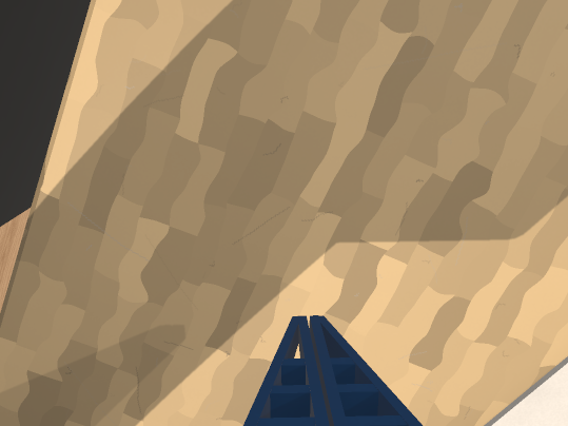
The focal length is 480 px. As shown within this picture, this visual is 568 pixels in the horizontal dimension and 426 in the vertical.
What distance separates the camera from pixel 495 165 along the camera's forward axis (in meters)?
0.143

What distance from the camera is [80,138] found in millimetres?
136

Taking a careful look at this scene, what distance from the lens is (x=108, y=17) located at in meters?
0.126

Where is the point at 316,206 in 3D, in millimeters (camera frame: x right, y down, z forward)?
(10, -2, 145)

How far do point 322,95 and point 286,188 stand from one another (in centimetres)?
2.9

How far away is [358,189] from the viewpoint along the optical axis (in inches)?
5.67

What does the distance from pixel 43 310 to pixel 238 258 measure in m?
0.066

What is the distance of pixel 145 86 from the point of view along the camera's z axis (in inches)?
5.20

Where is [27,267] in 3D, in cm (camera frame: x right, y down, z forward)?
(-8.0, 1.7, 14.7)

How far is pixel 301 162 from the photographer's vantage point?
0.141 m

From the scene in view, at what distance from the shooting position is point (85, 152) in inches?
5.39

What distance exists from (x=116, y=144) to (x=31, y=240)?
42mm

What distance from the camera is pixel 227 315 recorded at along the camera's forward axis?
0.509 ft

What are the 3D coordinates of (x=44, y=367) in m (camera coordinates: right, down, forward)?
(-0.080, 0.052, 0.158)

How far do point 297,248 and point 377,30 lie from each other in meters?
0.066

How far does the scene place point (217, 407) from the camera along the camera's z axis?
0.544 feet
